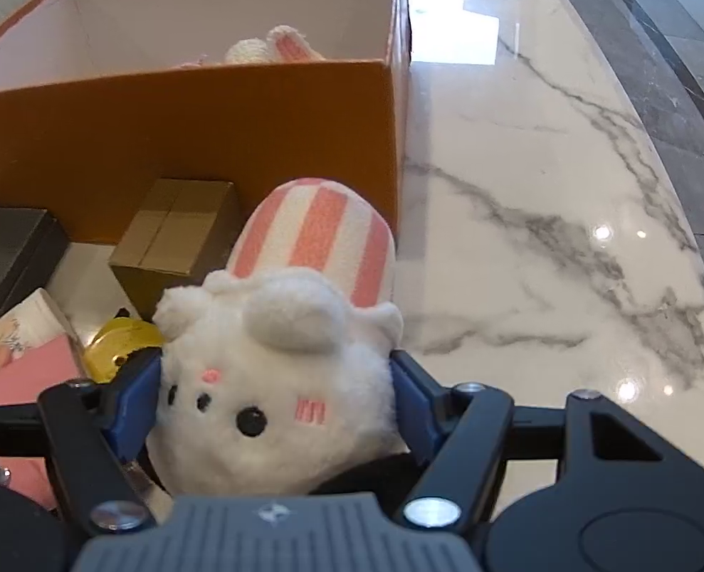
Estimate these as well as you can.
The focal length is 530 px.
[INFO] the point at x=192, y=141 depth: 9.1in
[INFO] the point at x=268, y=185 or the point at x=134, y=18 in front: the point at x=268, y=185
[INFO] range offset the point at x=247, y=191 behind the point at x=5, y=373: 2.1in
